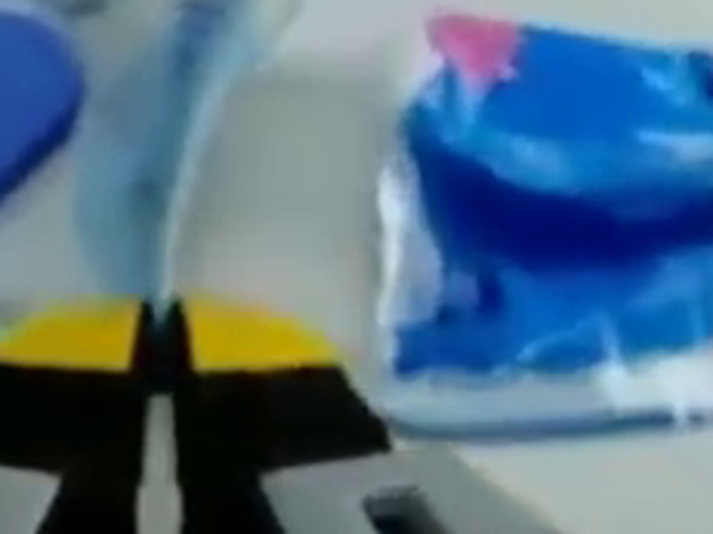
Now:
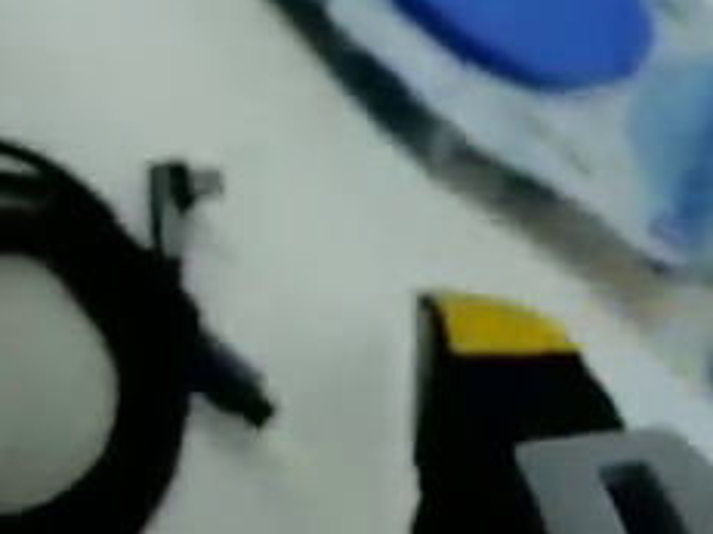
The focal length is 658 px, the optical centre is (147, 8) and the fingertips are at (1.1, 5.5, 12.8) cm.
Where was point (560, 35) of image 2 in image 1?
out of view
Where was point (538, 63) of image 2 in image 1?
out of view
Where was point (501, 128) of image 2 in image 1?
out of view
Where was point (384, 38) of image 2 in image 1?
out of view
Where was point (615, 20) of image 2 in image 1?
[22, 77]
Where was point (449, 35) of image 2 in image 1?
out of view
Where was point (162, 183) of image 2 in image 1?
out of view
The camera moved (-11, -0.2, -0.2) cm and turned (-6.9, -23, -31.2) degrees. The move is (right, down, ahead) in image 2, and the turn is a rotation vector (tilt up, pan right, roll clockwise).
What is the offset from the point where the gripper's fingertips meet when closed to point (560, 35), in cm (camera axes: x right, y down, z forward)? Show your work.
Same point in image 1: out of view, so can't triangulate
Estimated depth ≈ 16.0 cm
Right of the camera ≈ 11.7 cm
Down from the camera ≈ 0.8 cm
From the fingertips = (right, down, depth) - fingertips = (11.7, 0.8, 16.0) - (1.1, 5.5, 12.8) = (10.6, -4.7, 3.2) cm
Between the fingers? no
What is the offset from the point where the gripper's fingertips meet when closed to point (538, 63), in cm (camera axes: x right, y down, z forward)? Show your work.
Same point in image 1: out of view, so can't triangulate
Estimated depth ≈ 15.5 cm
Right of the camera ≈ 10.6 cm
Down from the camera ≈ 1.5 cm
From the fingertips = (right, down, depth) - fingertips = (10.6, 1.5, 15.5) - (1.1, 5.5, 12.8) = (9.5, -4.0, 2.7) cm
Between the fingers? no
